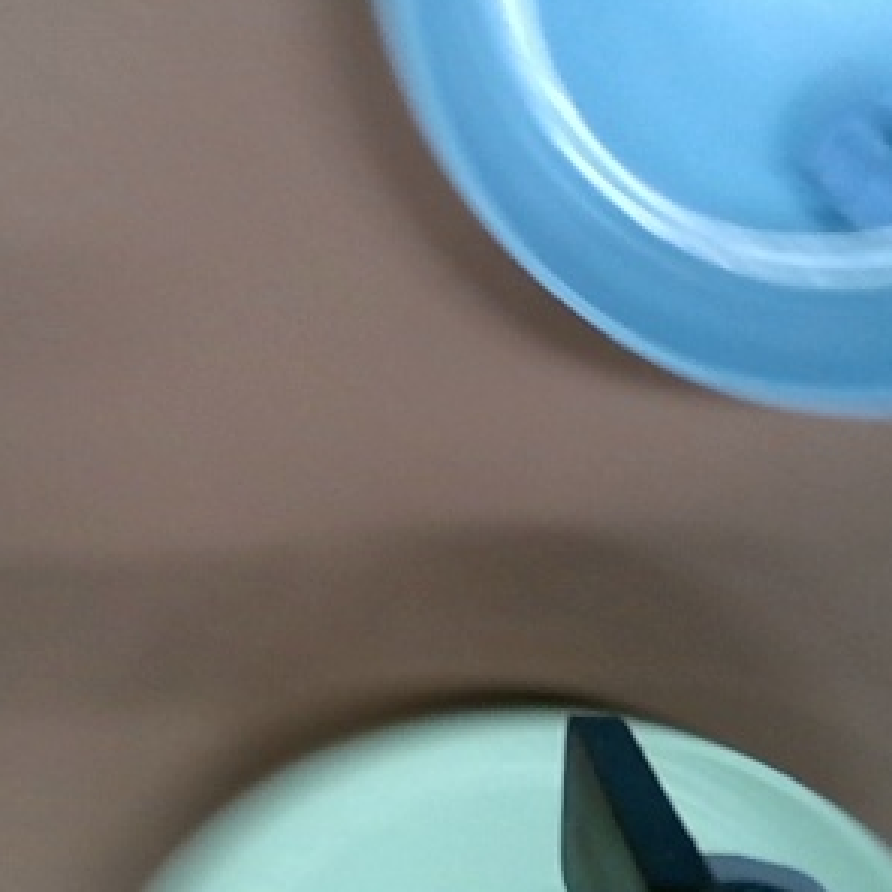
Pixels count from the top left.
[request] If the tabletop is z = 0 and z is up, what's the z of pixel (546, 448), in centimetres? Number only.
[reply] 0
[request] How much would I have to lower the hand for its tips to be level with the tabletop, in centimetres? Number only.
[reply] 10
